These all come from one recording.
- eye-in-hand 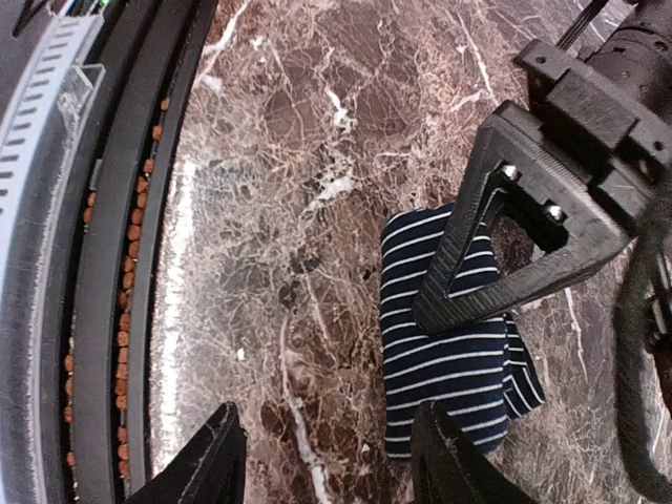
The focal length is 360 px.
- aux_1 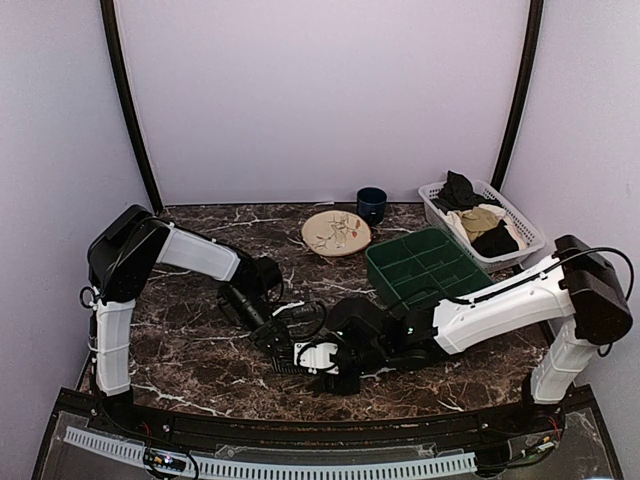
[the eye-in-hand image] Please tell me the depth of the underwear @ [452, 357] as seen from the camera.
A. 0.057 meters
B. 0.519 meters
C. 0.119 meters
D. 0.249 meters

C. 0.119 meters

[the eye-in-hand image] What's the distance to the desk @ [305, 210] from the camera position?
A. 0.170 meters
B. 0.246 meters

A. 0.170 meters

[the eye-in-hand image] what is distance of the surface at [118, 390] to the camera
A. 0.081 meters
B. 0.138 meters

B. 0.138 meters

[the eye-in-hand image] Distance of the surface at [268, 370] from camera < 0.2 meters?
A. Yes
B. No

A. Yes

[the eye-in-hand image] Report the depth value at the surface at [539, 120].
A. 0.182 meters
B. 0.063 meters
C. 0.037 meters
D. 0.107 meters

D. 0.107 meters

